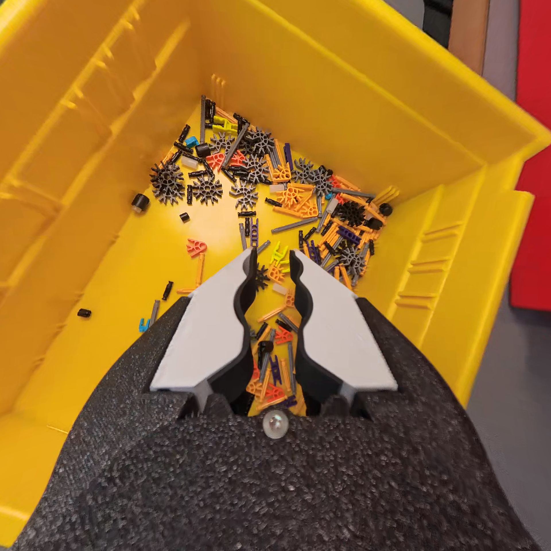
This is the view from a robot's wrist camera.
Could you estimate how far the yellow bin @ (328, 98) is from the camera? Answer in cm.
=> The range from the camera to the yellow bin @ (328, 98) is 14.4 centimetres.
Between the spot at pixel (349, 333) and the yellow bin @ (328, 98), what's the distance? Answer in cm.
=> The estimated distance from the yellow bin @ (328, 98) to the spot at pixel (349, 333) is 14.6 centimetres.
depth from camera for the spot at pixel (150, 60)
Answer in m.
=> Measured from the camera, the spot at pixel (150, 60) is 0.125 metres away.
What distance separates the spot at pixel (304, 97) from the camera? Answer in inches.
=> The distance from the camera to the spot at pixel (304, 97) is 5.9 inches.
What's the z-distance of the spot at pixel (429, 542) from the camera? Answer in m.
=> The spot at pixel (429, 542) sits 0.037 metres from the camera.
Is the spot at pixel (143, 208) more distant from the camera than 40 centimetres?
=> no
